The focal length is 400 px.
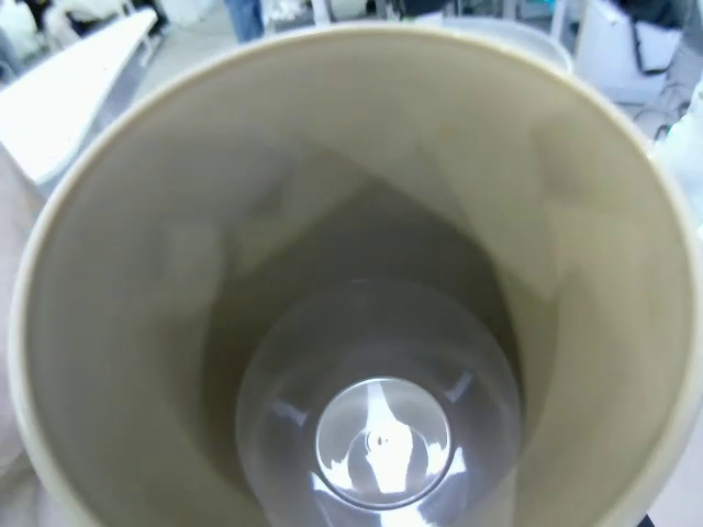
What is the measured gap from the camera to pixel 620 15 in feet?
4.104

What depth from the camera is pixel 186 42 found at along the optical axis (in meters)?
2.755

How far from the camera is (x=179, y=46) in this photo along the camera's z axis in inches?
107.56

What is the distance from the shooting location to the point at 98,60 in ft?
2.242

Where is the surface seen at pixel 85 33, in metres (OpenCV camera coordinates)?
(-2.278, -2.028, 2.425)

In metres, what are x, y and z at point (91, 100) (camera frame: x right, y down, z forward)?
(-0.484, -0.317, 0.586)

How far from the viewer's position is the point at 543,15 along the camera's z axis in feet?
6.806

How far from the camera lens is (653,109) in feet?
5.342

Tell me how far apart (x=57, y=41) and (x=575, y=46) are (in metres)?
3.714

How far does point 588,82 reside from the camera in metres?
1.606

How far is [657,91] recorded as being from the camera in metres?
1.578

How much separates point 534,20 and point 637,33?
1009 millimetres
